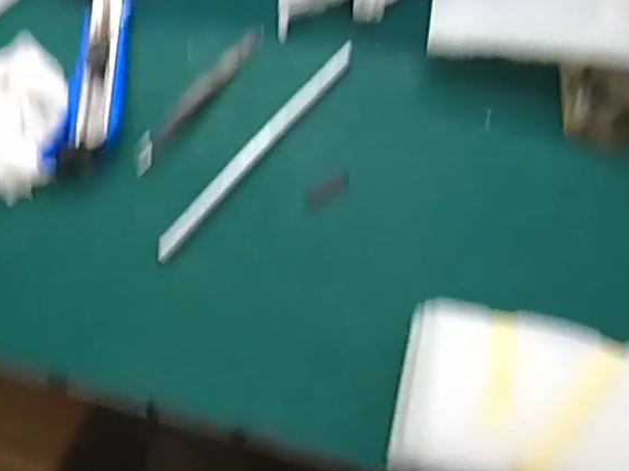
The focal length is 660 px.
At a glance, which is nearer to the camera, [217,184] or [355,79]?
[217,184]

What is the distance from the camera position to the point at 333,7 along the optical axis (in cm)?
45.7

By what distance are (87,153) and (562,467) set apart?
31.1cm

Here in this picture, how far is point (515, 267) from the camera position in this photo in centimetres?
46.2

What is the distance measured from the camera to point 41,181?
1.299ft

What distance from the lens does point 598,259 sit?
43.4cm

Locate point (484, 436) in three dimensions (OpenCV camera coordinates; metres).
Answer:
(0.080, 0.094, 0.318)

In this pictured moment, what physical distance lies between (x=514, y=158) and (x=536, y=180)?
0.021 metres

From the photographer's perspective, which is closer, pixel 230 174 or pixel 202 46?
pixel 230 174

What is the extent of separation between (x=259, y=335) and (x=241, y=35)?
0.679 feet

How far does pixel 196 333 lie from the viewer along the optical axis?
38.8cm

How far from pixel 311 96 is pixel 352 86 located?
0.031 metres

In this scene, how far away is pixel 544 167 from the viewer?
0.425 meters

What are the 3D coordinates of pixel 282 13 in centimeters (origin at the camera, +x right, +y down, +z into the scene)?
(-2.2, -15.3, 44.7)

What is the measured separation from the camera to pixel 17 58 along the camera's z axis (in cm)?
41.0

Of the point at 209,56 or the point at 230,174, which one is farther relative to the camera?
the point at 209,56

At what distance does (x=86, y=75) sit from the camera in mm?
410

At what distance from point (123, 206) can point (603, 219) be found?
0.299m

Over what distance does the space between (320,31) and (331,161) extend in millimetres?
97

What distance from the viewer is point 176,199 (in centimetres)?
40.6

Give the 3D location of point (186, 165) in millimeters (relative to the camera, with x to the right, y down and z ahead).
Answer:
(-82, -45, 416)
